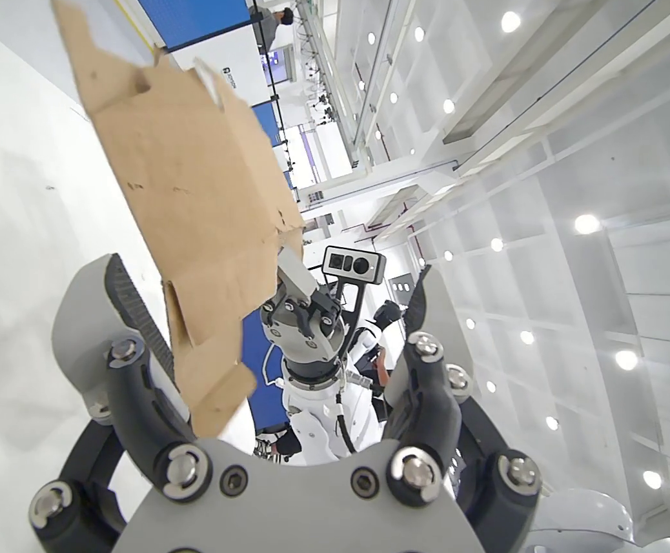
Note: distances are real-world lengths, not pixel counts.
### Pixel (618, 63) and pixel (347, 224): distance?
5.09 metres

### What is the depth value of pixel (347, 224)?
7.10 metres

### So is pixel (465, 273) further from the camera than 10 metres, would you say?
no

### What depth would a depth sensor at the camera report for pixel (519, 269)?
4.77 metres

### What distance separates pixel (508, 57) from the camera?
3.32 metres

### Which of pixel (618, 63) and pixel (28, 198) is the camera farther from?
pixel (618, 63)

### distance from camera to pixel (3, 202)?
0.21 metres

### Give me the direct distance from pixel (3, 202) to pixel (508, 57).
4.41 metres

